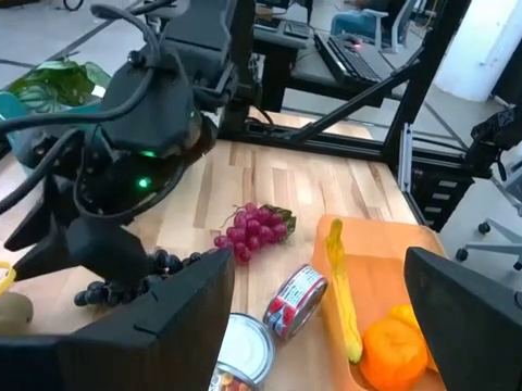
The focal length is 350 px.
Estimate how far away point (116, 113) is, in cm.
23.7
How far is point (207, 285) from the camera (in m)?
0.080
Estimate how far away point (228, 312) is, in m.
0.097
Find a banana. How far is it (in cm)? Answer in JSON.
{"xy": [334, 243], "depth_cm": 48.0}
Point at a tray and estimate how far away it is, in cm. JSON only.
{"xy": [377, 240], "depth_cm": 54.8}
